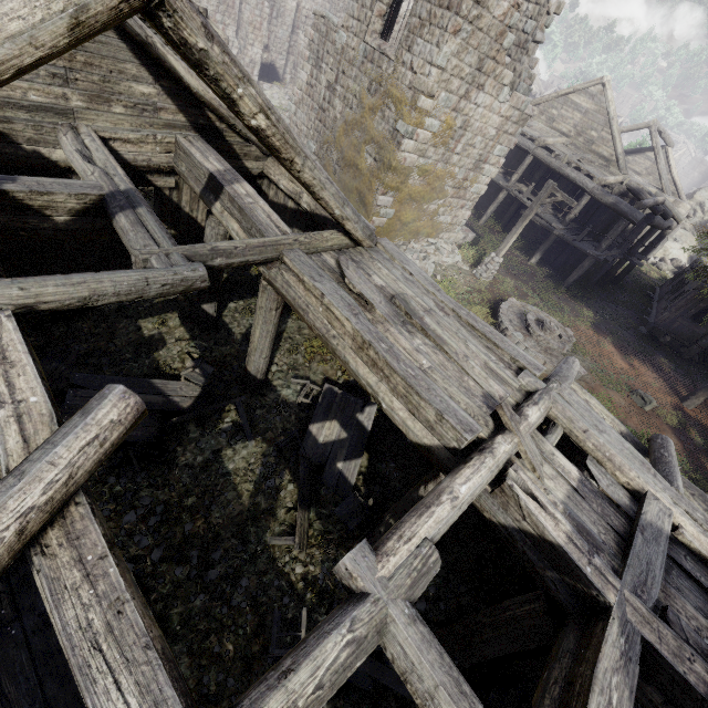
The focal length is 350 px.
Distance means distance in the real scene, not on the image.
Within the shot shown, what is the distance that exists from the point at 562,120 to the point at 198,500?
27077mm

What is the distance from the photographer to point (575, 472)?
5.12 metres

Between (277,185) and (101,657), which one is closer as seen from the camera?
(101,657)

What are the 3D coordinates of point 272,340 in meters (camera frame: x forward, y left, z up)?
(7.99, 1.83, 0.31)

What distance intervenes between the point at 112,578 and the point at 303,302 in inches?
174

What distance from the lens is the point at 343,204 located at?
6195 mm

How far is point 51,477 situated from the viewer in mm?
2521

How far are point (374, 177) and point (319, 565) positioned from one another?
13.0m

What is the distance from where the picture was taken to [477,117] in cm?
1318

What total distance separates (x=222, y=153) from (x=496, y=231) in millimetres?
19846

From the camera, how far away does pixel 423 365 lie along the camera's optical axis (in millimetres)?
5492

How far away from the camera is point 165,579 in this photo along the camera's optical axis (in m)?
6.51

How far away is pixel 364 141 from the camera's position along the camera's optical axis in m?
13.9

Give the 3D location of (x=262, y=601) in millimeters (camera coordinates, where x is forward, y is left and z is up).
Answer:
(6582, 1697, -4597)

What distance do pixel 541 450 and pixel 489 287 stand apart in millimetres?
13282

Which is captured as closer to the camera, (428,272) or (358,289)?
(358,289)

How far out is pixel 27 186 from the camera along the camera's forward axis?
5008 millimetres

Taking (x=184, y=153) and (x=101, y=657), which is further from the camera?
(x=184, y=153)

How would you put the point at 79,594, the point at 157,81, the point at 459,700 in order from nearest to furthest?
the point at 79,594 → the point at 459,700 → the point at 157,81

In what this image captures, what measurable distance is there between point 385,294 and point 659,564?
532 cm

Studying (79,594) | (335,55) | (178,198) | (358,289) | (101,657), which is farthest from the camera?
(335,55)

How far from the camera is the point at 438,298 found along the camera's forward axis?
7.07 m

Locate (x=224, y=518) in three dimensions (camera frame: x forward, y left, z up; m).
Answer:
(7.33, 2.69, -3.40)
